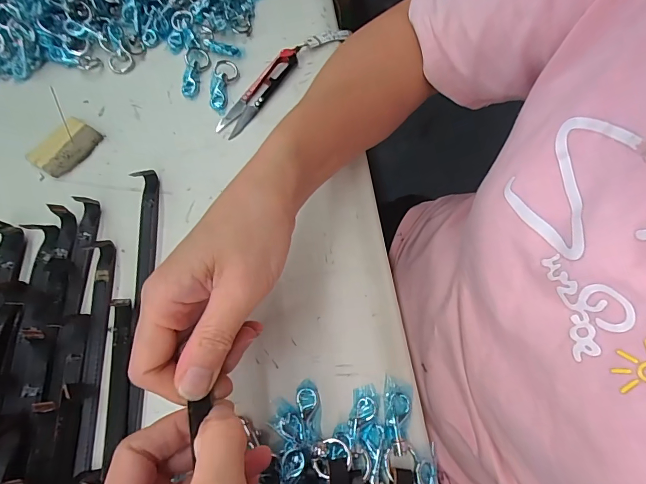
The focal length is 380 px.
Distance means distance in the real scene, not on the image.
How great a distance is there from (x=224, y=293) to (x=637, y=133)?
0.694 feet

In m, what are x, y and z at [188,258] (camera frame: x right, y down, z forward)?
(-0.067, 0.008, 0.191)

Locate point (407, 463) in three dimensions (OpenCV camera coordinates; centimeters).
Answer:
(5.1, 13.5, 23.3)

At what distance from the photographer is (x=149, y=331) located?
0.606 ft

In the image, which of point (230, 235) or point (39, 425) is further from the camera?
point (39, 425)

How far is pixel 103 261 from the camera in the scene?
0.29 meters

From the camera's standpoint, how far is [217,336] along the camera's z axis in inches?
7.40

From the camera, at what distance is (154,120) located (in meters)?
0.35

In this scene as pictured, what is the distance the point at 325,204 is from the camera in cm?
30.7

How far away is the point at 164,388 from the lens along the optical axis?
191 millimetres

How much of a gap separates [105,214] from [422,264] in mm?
288

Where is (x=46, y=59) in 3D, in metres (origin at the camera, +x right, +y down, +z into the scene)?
(-0.271, -0.179, 0.373)

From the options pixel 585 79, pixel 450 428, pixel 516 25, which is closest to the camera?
pixel 585 79

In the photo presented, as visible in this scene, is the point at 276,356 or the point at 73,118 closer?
the point at 276,356

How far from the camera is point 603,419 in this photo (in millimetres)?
182

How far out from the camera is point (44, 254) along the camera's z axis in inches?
11.58

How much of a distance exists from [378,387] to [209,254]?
0.15 metres

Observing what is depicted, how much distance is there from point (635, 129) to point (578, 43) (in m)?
0.07

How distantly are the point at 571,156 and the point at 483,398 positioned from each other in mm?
181

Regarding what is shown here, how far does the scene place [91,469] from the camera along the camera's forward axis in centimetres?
23.7

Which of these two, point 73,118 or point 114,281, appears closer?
point 114,281

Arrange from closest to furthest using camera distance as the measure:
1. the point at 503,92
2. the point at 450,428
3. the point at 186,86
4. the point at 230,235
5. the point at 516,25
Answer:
the point at 230,235
the point at 516,25
the point at 503,92
the point at 450,428
the point at 186,86

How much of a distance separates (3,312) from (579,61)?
40.5 cm
